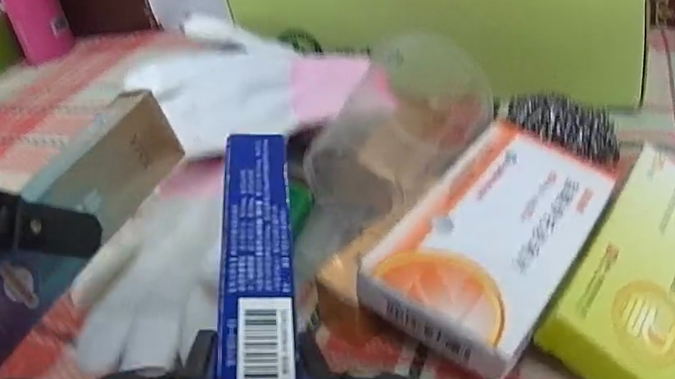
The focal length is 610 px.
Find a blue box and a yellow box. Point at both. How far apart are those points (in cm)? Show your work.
Blue box: pixel (255, 272), depth ~ 13.8 cm
Yellow box: pixel (642, 290), depth ~ 19.4 cm
Offset in the image plane ~ 14.8 cm
Depth offset = 19.4 - 13.8 = 5.6 cm
Straight-line distance = sqrt(offset in the image plane**2 + depth offset**2) = sqrt(14.8**2 + 5.6**2) = 15.8 cm
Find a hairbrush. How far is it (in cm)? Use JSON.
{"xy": [566, 127], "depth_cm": 28.3}
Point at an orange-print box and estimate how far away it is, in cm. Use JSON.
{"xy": [487, 248], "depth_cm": 21.9}
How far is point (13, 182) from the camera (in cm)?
44.2
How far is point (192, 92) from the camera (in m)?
0.359
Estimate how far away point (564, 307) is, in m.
0.191
